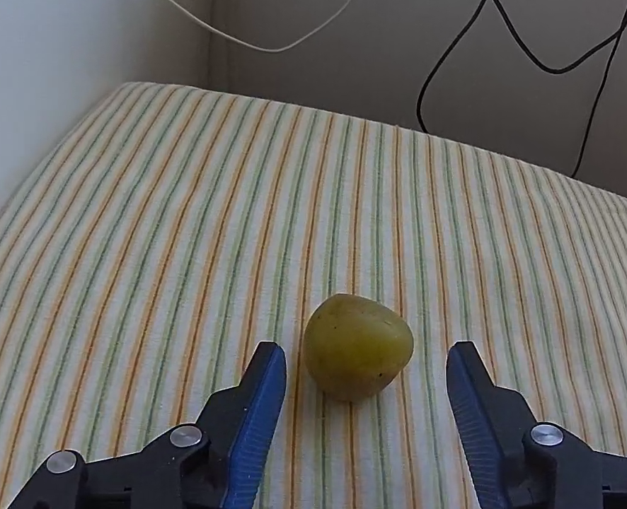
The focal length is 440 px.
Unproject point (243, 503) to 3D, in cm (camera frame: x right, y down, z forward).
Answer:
(-1.5, 4.9, 7.5)

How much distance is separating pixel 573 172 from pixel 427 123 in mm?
196

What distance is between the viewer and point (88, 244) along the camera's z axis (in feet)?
0.510

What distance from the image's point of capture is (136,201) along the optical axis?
0.173m

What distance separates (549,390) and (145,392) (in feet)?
0.472

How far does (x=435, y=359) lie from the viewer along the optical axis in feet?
0.483

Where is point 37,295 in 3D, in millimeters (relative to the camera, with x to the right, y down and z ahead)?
(-104, 16, 138)

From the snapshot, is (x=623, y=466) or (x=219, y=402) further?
(x=219, y=402)

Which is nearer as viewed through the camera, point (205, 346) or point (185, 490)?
point (185, 490)

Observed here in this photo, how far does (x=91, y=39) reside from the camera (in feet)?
0.642

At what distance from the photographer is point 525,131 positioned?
1.357ft

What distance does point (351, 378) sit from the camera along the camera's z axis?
12.1 cm

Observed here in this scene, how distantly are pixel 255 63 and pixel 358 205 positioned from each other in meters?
0.278

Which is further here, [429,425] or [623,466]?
[429,425]

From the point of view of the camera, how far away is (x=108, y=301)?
5.61 inches

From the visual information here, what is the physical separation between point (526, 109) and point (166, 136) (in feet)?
1.191

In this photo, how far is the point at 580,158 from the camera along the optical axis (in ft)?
1.401

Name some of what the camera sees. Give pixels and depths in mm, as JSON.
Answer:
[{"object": "green fruit", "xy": [358, 355], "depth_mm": 120}]
